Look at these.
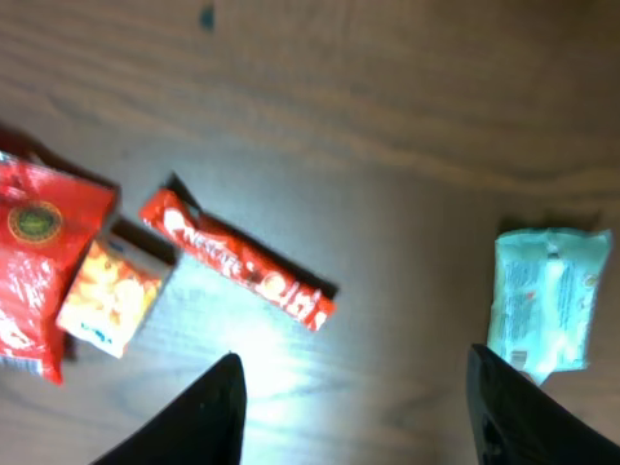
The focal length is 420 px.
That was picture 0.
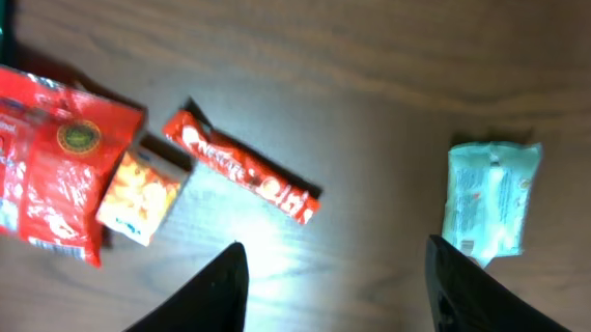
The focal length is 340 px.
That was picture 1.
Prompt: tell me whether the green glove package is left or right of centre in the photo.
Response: Right.

